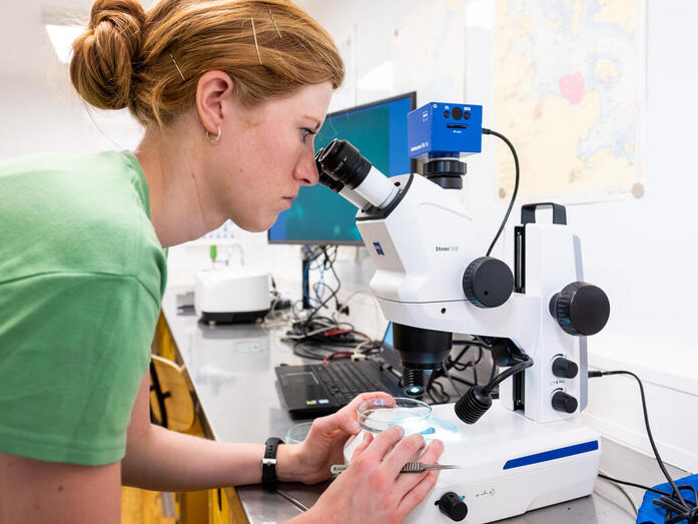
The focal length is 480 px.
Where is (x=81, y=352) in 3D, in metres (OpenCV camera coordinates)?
(-0.23, 0.08, 0.42)

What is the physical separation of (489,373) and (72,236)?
0.98 m

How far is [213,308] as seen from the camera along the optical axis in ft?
6.27

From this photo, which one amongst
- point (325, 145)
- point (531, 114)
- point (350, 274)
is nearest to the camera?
point (325, 145)

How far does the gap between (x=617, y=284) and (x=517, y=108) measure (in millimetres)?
520

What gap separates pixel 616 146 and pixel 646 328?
0.37 m

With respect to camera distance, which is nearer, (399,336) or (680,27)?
(399,336)

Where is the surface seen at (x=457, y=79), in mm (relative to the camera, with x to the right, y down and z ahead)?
(334, -562, 1461)

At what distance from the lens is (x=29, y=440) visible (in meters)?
0.40

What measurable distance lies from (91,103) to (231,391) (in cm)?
66

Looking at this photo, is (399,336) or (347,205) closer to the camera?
(399,336)

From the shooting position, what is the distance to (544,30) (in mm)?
1143

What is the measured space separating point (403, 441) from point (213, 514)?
0.69 metres

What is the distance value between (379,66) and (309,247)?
2.85 ft

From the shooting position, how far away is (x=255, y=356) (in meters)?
1.44

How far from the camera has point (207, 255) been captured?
4721 mm

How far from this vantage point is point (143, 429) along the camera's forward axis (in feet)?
2.52

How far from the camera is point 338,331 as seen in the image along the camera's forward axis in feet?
5.55

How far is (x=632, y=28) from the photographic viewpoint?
0.93 meters

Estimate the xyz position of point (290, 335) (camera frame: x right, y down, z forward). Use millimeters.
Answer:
(-208, 262, 1709)

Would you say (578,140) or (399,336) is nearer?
(399,336)

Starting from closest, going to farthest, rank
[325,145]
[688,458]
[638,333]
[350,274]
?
[325,145] → [688,458] → [638,333] → [350,274]

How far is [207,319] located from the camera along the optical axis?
6.38ft
